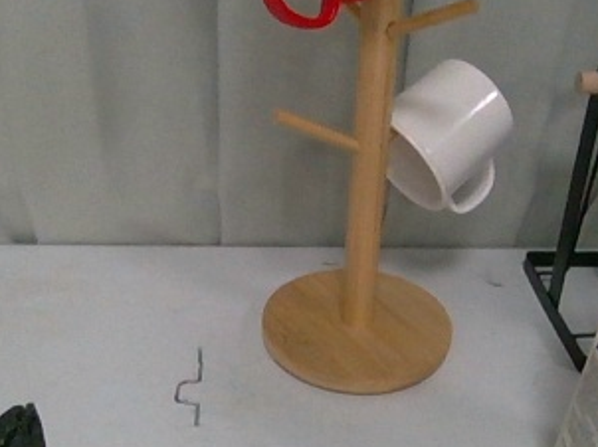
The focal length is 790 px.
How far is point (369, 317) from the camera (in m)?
0.512
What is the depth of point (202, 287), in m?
0.574
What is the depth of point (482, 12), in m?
0.494
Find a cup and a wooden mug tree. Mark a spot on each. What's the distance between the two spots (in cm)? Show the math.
Cup: at (452, 117), depth ~ 45.1 cm
Wooden mug tree: at (351, 329), depth ~ 51.3 cm
Gap across the image ~ 13.7 cm
Depth gap = 51.3 - 45.1 = 6.2 cm
Distance = sqrt(gap across the image**2 + depth gap**2) = sqrt(13.7**2 + 6.2**2) = 15.0 cm
